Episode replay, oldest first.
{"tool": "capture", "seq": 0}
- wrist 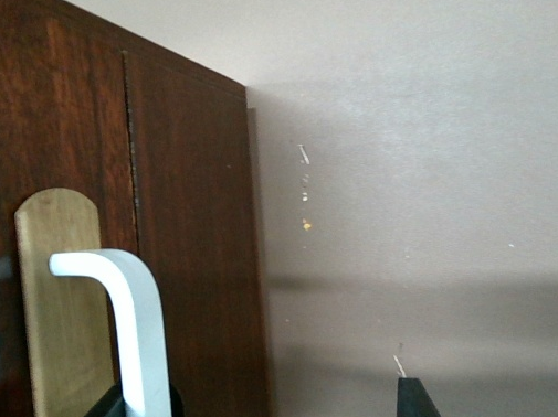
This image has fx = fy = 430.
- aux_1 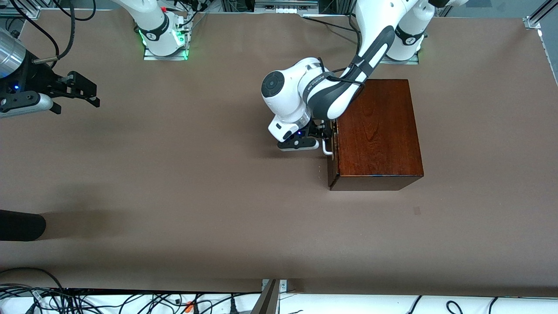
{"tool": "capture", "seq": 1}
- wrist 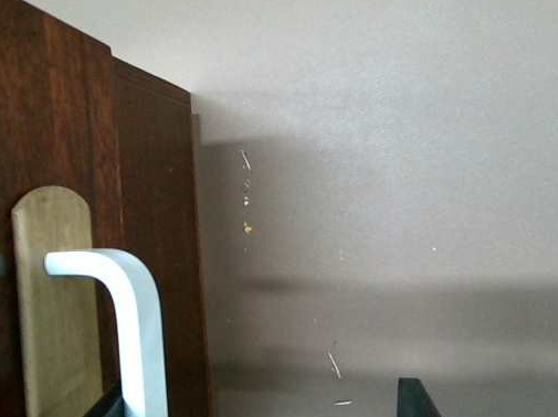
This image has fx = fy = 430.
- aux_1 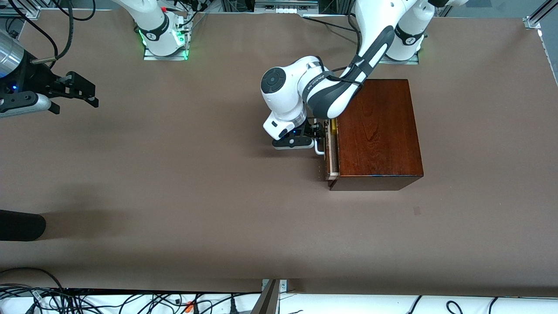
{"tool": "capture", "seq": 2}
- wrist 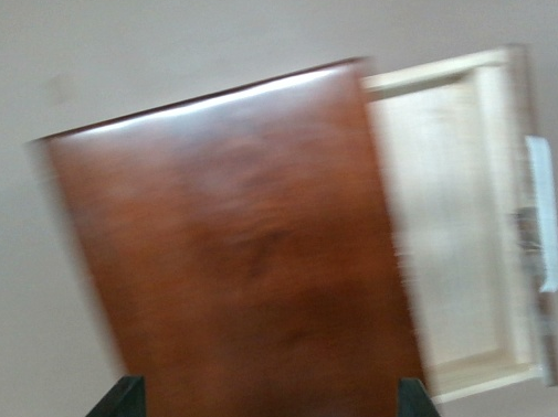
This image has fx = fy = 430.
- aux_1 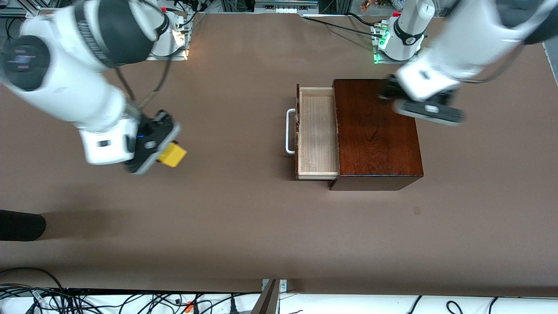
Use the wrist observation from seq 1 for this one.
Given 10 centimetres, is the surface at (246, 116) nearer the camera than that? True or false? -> False.
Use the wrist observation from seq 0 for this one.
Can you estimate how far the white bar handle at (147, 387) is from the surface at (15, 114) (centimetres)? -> About 9.5 centimetres.
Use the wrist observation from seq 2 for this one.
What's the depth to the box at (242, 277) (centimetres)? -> About 34.8 centimetres.
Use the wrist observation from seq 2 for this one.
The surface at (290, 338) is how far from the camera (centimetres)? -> About 35.8 centimetres.
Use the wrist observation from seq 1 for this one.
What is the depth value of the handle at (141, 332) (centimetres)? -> About 13.0 centimetres.
